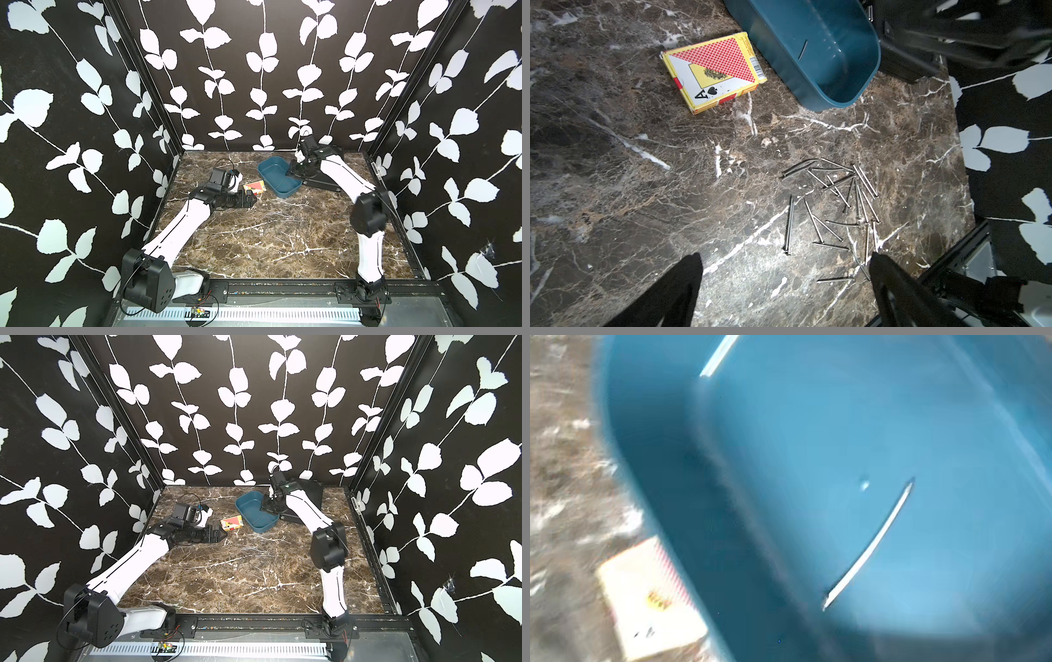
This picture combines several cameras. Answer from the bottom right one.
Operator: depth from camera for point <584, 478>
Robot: approximately 13.5 inches
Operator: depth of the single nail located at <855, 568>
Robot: approximately 8.9 inches
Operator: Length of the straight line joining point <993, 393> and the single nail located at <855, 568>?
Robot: approximately 3.9 inches
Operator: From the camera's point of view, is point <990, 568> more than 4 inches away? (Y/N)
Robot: Y
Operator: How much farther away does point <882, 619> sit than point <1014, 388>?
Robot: approximately 1.2 inches
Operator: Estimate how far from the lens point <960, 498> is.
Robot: approximately 8.0 inches
